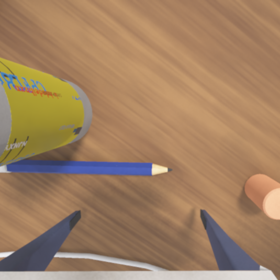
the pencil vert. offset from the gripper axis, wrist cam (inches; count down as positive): -1.4
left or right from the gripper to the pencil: left
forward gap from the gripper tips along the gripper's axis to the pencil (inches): 0.3
